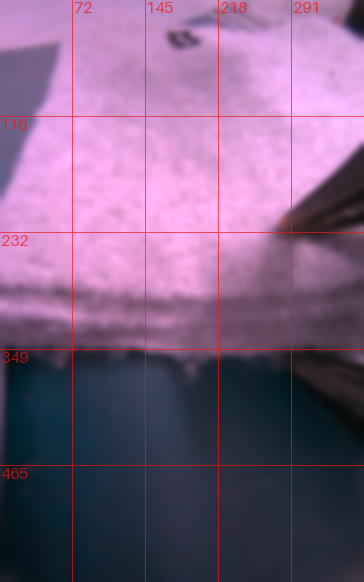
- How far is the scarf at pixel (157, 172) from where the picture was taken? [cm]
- 10.0 cm
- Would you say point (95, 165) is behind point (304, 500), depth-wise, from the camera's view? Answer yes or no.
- Yes
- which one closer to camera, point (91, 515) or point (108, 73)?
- Point (91, 515)
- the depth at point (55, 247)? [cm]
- 7.9 cm
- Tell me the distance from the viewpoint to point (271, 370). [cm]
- 9.1 cm
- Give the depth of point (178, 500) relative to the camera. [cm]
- 7.3 cm
